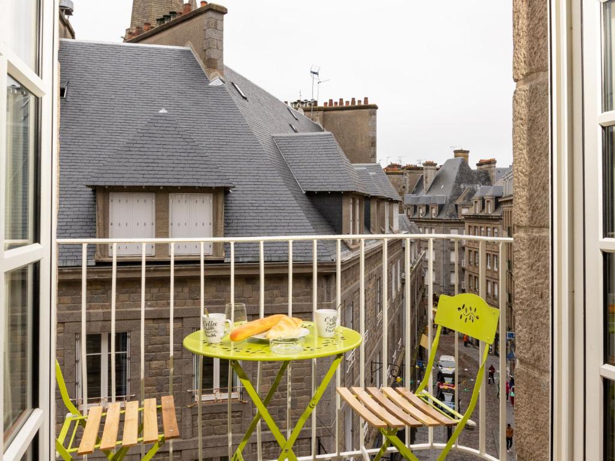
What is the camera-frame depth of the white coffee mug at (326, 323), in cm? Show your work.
Edge pixels: (326, 308), (326, 338)
True size across the view ≈ 14.8 cm
Size in the image = 338 − 308 = 30 px
Focal length ≈ 510 px
Depth = focal length × true size / size in the image = 510 × 14.8 / 30 = 251.6 cm
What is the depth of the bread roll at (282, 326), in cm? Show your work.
Edge pixels: (267, 331), (301, 328)
True size across the view ≈ 16.1 cm
Size in the image = √((301 − 267)² + (331 − 328)²) = 34 px
Depth = focal length × true size / size in the image = 510 × 16.1 / 34 = 241.5 cm
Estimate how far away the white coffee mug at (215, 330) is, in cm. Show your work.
Edge pixels: (216, 313), (216, 343)
True size across the view ≈ 14.7 cm
Size in the image = 343 − 313 = 30 px
Depth = focal length × true size / size in the image = 510 × 14.7 / 30 = 249.9 cm
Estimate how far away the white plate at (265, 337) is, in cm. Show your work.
Edge pixels: (251, 339), (309, 331)
True size across the view ≈ 28.6 cm
Size in the image = √((309 − 251)² + (339 − 331)²) = 59 px
Depth = focal length × true size / size in the image = 510 × 28.6 / 59 = 247.2 cm
